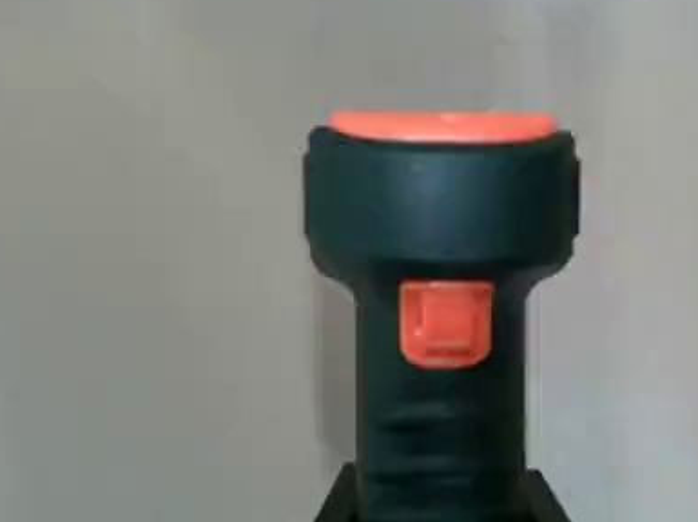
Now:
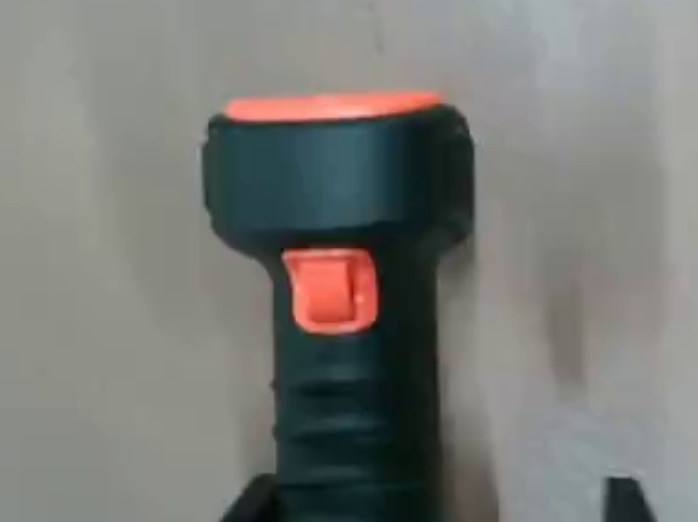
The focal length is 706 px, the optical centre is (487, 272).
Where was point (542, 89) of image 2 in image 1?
[544, 0]
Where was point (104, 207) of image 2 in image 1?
[184, 84]
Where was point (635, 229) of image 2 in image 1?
[613, 119]
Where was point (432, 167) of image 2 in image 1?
moved
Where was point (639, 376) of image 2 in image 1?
[609, 238]
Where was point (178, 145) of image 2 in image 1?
[246, 35]
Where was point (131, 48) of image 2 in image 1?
out of view
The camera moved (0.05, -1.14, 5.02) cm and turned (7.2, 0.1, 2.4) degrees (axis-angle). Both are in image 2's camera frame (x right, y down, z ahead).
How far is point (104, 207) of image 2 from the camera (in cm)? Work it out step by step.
Match in image 1: (184, 84)
Lens distortion: small
With the camera's turn undone = (184, 84) rotated by (-7.2, -0.1, -2.4) degrees = (184, 189)
Disparity in x = 184 - 104 = 80 px
Pixels from centre = 184 - 487 = -303 px
Depth = (focal length * move right - pixels from centre * move ahead) / disparity = (706 * 0.05 - (-303) * 5.02) / 80 = (35.3 - (-1521.06)) / 80 = 1556.36 / 80 = 19.5 cm
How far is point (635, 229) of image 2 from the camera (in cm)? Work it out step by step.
Match in image 1: (613, 119)
Lens distortion: small
With the camera's turn undone = (613, 119) rotated by (-7.2, -0.1, -2.4) degrees = (605, 205)
Disparity in x = 605 - 635 = -30 px
Pixels from centre = 605 - 487 = 118 px
Depth = (focal length * move right - pixels from centre * move ahead) / disparity = (706 * 0.05 - 118 * 5.02) / (-30) = (35.3 - 592.36) / (-30) = -557.06 / (-30) = 18.6 cm
